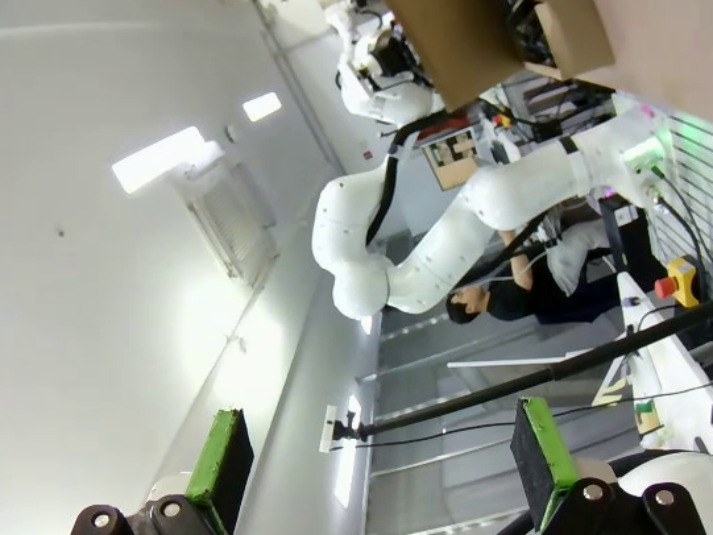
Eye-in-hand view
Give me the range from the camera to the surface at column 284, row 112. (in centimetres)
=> 517.7 centimetres, roughly.
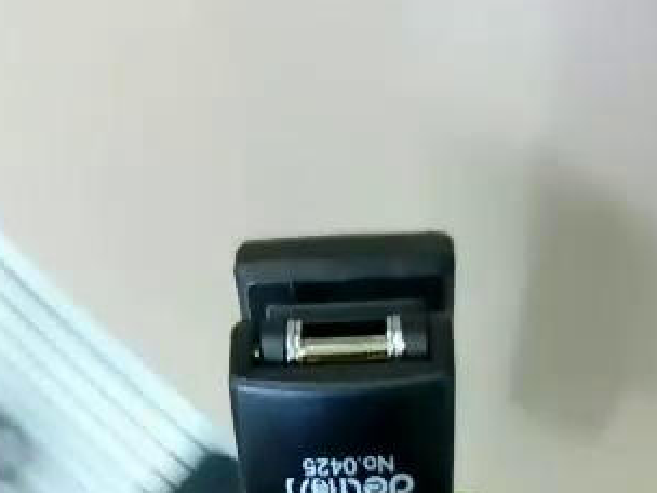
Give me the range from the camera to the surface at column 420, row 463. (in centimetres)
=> 9.8 centimetres, roughly.
